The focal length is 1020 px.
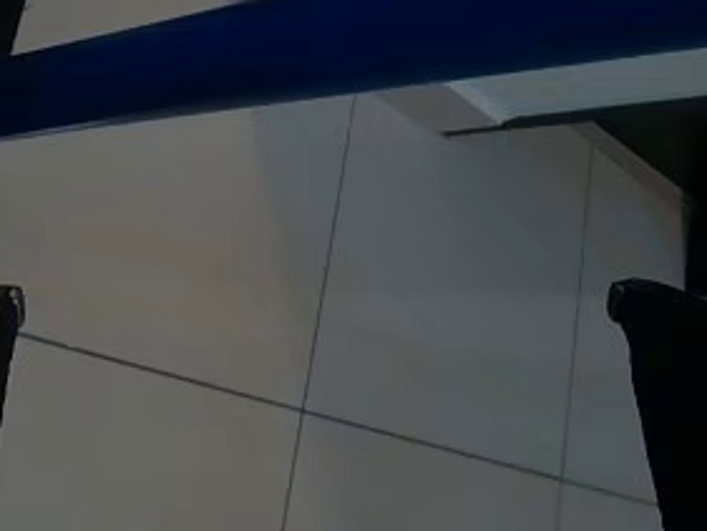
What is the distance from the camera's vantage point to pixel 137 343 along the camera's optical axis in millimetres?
842

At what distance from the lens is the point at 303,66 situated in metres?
0.149

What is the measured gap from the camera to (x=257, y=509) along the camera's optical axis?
0.936 metres

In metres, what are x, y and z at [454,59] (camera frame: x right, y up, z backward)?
(0.013, 0.028, -0.137)

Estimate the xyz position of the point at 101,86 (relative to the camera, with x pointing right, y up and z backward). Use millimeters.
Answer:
(-45, 32, -173)

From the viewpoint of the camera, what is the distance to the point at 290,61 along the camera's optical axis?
0.149 meters

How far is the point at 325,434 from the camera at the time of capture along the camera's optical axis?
987mm

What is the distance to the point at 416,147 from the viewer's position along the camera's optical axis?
42.21 inches

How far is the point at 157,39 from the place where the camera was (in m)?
0.165

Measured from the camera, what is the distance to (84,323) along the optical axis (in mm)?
800

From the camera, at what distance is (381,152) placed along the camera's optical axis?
103.0 cm

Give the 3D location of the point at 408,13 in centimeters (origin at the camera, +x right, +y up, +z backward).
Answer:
(0.7, 3.4, -13.7)
